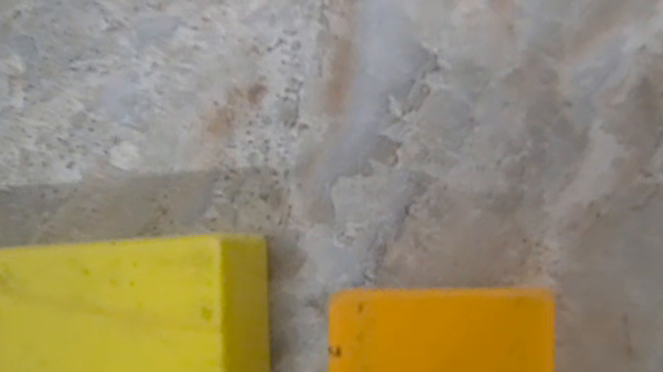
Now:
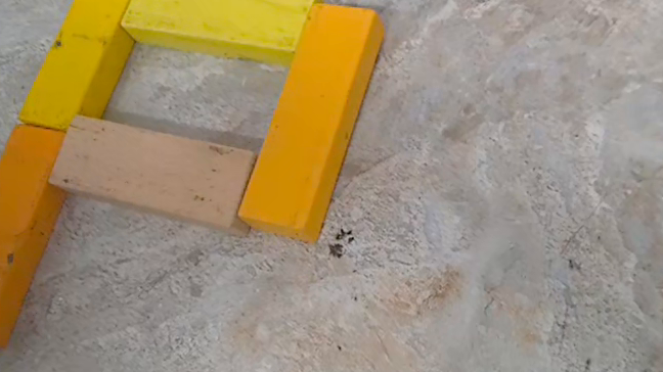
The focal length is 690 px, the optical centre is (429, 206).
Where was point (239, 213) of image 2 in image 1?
out of view
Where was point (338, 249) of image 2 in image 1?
out of view
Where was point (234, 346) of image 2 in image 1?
out of view
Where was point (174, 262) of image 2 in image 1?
out of view
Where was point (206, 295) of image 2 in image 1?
out of view
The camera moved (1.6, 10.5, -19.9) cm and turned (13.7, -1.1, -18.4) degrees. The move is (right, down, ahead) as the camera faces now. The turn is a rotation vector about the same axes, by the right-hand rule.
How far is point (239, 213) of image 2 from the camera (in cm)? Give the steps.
Same point in image 1: out of view, so can't triangulate
Depth by eye ≈ 26.8 cm
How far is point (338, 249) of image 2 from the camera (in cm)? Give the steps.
Same point in image 1: out of view, so can't triangulate
Depth by eye ≈ 27.1 cm
